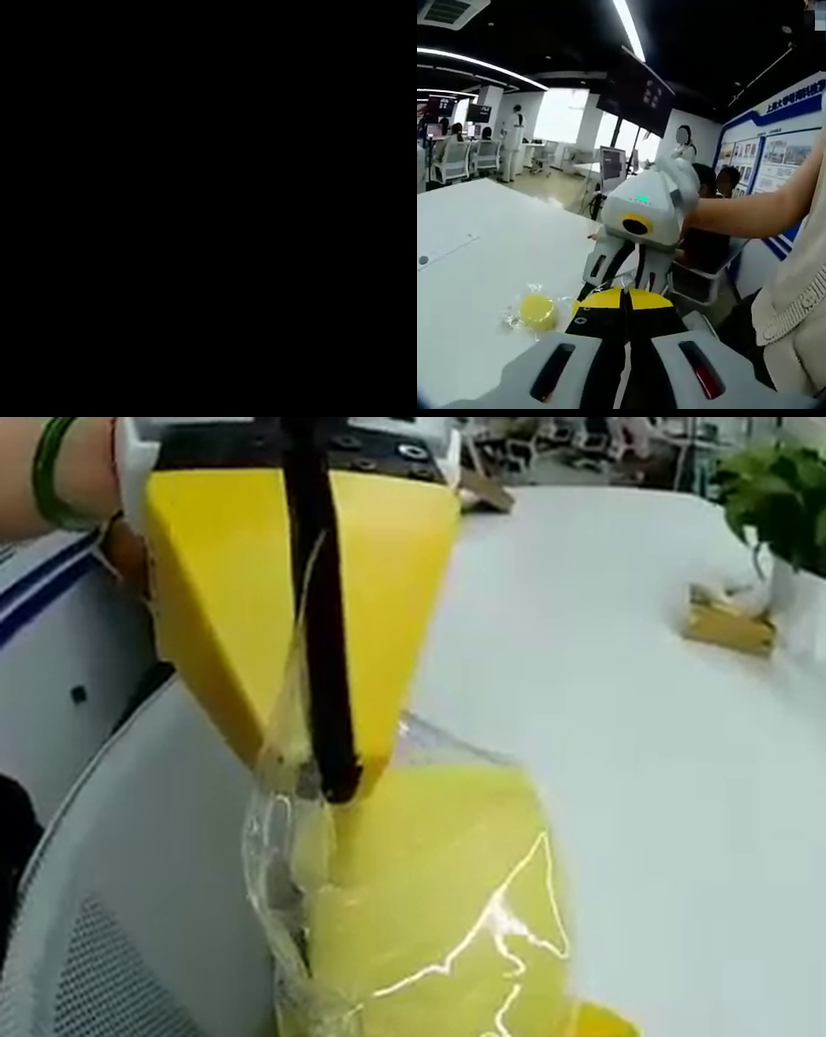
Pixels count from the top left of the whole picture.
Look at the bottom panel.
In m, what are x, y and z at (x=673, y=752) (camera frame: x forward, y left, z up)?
(0.448, -0.249, -0.021)

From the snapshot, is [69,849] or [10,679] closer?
[69,849]

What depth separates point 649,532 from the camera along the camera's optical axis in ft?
3.558

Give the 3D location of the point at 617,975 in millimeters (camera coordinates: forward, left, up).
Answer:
(281, -129, -156)

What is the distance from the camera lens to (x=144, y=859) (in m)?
0.271

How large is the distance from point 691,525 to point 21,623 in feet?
6.877

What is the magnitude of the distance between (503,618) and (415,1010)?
694 mm

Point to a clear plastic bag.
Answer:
(303, 902)

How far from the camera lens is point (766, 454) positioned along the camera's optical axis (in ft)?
1.656

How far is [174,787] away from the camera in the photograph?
0.307 meters

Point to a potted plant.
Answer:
[815,535]

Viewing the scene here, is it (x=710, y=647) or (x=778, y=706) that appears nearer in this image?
(x=778, y=706)

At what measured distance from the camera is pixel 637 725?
1.590 feet

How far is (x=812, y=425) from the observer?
348.9 centimetres

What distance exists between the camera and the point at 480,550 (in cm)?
99.1

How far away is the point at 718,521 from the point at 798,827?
127.6 centimetres

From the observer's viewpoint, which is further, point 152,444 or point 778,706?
point 778,706

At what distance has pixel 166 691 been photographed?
328 mm

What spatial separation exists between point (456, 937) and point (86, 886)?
0.251 metres
